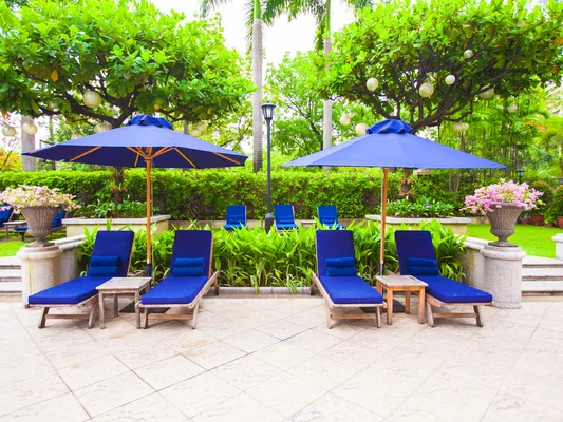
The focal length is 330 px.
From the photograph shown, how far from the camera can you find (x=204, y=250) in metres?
5.38

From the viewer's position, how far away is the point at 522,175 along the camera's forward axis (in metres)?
16.3

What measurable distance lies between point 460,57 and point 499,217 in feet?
17.5

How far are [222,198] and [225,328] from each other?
7.23m

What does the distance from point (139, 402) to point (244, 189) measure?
8796mm

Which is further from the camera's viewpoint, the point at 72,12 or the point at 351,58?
the point at 351,58

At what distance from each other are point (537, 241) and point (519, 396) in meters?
9.07

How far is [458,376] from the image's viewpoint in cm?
316

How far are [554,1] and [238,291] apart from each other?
363 inches

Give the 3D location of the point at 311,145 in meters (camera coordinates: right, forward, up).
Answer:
(2.22, 25.14, 4.98)

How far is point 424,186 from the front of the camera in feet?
38.1

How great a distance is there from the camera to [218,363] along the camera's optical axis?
336 centimetres

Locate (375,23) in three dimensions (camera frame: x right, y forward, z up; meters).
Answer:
(2.44, 8.67, 4.87)

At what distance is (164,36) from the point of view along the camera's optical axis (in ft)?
24.6

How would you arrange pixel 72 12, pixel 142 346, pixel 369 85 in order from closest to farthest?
pixel 142 346 < pixel 72 12 < pixel 369 85

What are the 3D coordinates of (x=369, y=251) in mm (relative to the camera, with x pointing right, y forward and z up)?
(1568, 5982, -732)

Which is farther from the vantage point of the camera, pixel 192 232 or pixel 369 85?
pixel 369 85

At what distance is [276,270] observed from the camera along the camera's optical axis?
19.5ft

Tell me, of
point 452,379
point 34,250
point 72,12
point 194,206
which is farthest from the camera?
point 194,206

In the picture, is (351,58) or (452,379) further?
(351,58)

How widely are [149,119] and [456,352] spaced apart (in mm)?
4893

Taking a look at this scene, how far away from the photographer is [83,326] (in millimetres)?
4358

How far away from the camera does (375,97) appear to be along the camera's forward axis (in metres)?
10.2
